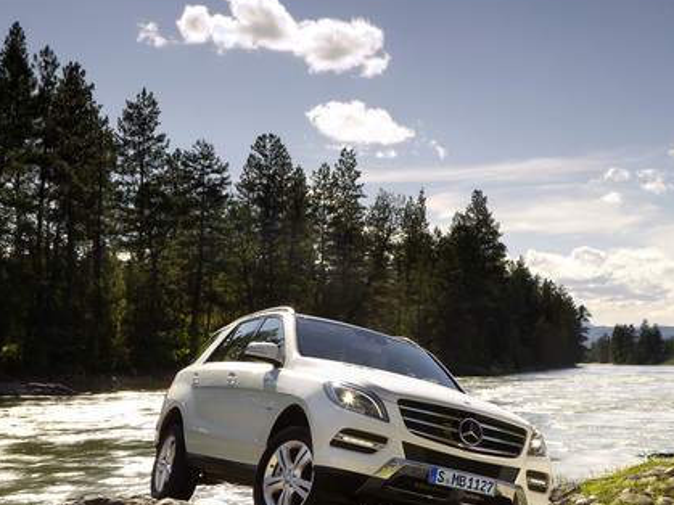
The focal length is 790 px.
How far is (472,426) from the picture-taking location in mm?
5850

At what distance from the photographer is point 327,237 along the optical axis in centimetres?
6729

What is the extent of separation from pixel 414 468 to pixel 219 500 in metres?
6.55

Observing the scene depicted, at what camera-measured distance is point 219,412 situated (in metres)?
7.36

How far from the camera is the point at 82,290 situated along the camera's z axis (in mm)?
48924

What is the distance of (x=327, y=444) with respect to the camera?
5.49 m

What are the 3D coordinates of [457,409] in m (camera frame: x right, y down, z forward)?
(0.90, 1.18, 5.82)

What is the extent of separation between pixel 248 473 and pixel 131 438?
1467 centimetres

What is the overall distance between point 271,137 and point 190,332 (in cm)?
1648

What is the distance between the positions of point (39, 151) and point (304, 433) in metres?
45.7

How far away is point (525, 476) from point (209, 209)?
56.2 meters

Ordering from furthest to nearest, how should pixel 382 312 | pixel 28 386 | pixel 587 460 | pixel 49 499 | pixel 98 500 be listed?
pixel 382 312
pixel 28 386
pixel 587 460
pixel 49 499
pixel 98 500

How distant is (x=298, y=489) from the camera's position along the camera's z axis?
5.79 metres

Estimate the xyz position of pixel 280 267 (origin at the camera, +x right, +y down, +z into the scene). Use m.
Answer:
(-4.31, 1.25, 61.60)

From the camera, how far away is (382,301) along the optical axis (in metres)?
72.5

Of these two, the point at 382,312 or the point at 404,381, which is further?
the point at 382,312

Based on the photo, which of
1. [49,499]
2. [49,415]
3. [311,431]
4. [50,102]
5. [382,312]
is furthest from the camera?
[382,312]

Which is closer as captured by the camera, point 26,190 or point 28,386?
point 28,386

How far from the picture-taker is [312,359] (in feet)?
21.7

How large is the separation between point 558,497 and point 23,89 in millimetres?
42649

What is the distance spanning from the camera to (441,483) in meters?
5.50

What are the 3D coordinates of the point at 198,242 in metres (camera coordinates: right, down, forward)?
(-10.31, -0.70, 60.12)

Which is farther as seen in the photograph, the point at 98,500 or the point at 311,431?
the point at 98,500
